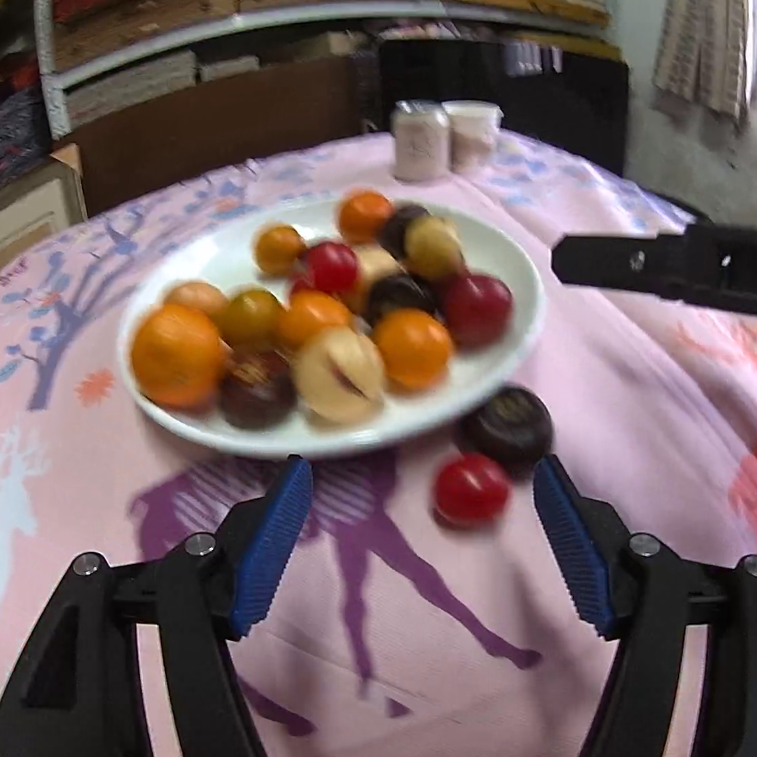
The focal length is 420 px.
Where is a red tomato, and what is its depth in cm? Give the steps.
Location: (470, 486)
Edge pixels: (434, 489), (509, 489)
Span in pixels = 509 - 434 = 75 px
Actual span ≈ 2.9 cm
Distance from the camera = focal length · actual span / span in pixels = 420 · 2.9 / 75 = 16.2 cm
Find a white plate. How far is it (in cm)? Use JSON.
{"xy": [222, 260], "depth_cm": 28.7}
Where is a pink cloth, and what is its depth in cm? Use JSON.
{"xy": [414, 657], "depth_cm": 12.2}
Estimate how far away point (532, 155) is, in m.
0.518
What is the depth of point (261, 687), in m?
0.108
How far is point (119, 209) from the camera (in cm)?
45.5
